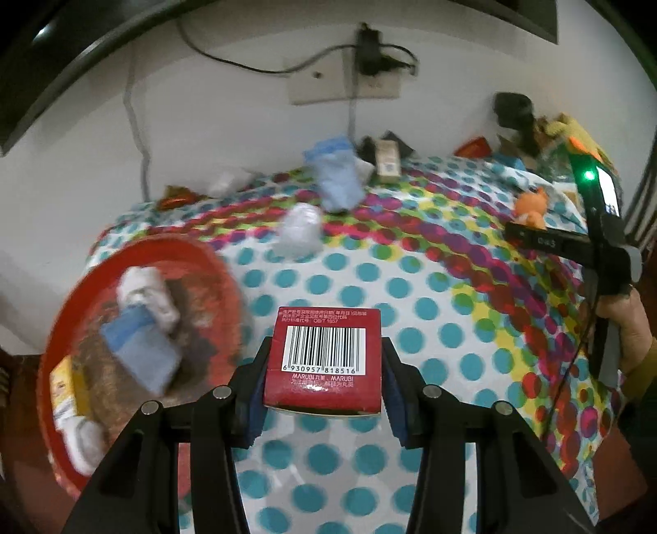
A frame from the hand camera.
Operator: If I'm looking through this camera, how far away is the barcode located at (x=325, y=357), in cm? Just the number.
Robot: 9.2
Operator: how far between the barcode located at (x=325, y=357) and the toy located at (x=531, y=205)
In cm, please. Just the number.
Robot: 31.6
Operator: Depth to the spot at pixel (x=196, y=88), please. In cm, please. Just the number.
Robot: 25.1
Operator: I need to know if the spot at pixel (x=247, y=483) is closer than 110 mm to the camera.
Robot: No
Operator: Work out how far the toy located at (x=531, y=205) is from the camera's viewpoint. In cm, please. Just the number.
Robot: 23.1
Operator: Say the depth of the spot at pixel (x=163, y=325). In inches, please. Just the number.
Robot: 8.0
